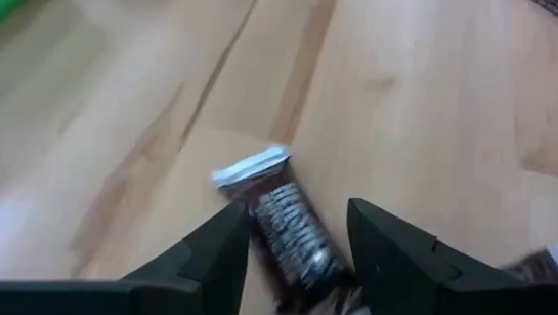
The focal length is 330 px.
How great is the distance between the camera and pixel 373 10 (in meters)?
0.18

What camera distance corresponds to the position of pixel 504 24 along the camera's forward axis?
0.17 meters

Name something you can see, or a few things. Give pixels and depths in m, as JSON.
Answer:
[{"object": "dark brown-and-silver candy bar", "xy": [285, 222], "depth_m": 0.111}]

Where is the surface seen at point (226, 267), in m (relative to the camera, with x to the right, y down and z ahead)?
(-0.011, 0.024, 0.072)

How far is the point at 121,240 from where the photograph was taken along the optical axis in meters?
0.12

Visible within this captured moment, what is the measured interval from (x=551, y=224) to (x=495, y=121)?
0.148ft

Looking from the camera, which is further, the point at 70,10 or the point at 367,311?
the point at 70,10

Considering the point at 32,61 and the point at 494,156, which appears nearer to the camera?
the point at 494,156

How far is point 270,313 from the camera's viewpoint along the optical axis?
0.343ft

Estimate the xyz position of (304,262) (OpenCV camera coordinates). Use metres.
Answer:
(0.008, 0.033, 0.105)

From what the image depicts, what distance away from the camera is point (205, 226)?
83 mm

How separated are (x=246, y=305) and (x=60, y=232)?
0.07 m

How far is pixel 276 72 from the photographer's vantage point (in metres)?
0.16

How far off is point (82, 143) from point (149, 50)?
0.06m

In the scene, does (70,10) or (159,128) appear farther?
(70,10)

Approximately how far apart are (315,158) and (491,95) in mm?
86

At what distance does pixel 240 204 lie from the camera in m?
0.10

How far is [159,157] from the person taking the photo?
0.442 ft
